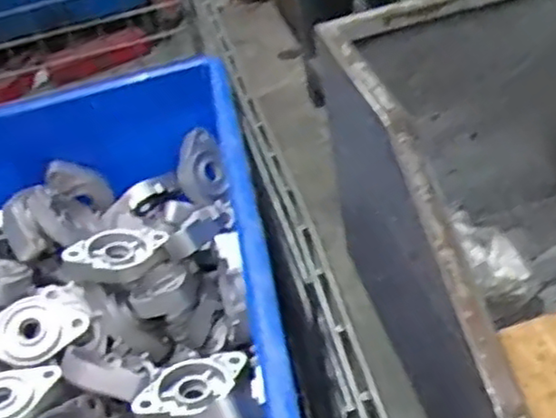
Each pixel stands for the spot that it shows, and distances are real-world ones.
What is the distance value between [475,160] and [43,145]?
0.49 meters

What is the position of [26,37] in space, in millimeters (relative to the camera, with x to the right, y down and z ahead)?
(-430, -293, 1188)

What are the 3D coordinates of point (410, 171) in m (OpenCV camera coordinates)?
(0.079, -0.023, 0.413)

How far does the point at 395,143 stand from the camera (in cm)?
42.0

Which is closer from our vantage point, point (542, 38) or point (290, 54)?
point (542, 38)

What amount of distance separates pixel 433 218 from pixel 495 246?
23.6cm

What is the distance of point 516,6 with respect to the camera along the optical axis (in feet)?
1.87

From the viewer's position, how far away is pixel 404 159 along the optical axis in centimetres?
41.6

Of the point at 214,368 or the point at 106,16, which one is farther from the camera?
the point at 106,16

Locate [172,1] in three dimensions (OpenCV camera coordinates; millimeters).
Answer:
(-169, -333, 1112)

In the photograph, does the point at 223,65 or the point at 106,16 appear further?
the point at 106,16

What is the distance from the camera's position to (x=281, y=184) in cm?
53.3

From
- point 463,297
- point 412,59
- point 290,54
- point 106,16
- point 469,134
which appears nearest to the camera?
point 463,297

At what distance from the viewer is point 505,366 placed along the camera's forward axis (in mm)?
374

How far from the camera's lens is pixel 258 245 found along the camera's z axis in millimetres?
486

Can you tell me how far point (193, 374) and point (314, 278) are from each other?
0.694 feet

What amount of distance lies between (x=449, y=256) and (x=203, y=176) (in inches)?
16.58

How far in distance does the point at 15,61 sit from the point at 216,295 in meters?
0.74

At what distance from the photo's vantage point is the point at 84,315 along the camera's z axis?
0.65 meters

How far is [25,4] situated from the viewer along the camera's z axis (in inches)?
43.91

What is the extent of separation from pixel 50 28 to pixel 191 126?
52.2 centimetres

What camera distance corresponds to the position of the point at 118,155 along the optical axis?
32.58 inches

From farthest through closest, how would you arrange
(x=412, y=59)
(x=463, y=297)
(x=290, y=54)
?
(x=290, y=54), (x=412, y=59), (x=463, y=297)
